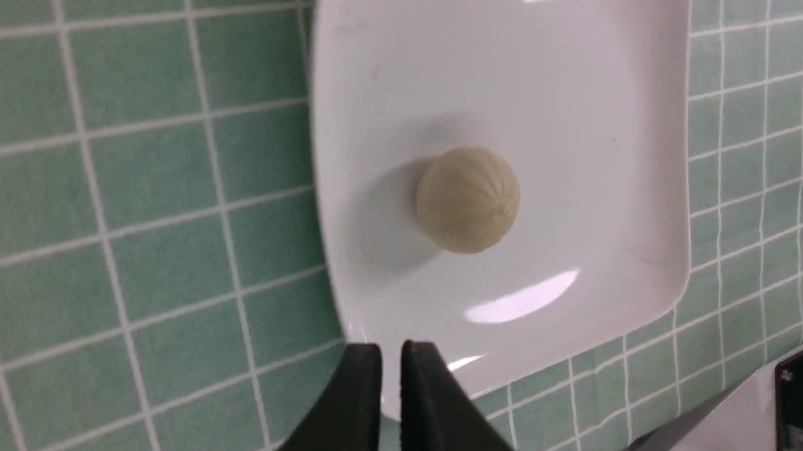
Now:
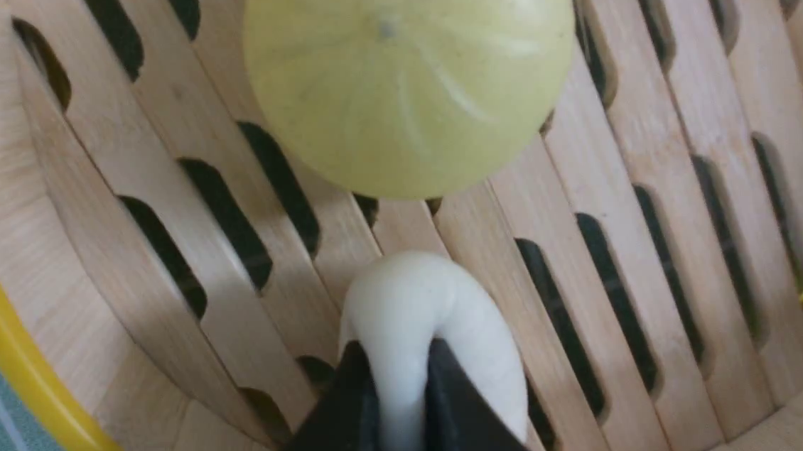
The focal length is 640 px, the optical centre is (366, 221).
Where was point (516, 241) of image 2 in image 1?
out of view
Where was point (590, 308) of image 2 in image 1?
out of view
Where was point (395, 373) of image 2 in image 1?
moved
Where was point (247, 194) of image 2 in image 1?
out of view
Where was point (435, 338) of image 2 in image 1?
moved
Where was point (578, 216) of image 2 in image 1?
out of view
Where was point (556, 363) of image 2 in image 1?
out of view
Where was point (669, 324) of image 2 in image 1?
out of view
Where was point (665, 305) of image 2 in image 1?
out of view
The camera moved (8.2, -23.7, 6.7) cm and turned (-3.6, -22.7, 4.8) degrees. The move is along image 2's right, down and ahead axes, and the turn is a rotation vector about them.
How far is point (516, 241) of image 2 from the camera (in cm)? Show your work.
Same point in image 1: out of view, so can't triangulate
Estimated depth ≈ 14.7 cm
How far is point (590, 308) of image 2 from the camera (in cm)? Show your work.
Same point in image 1: out of view, so can't triangulate
Estimated depth ≈ 15.1 cm
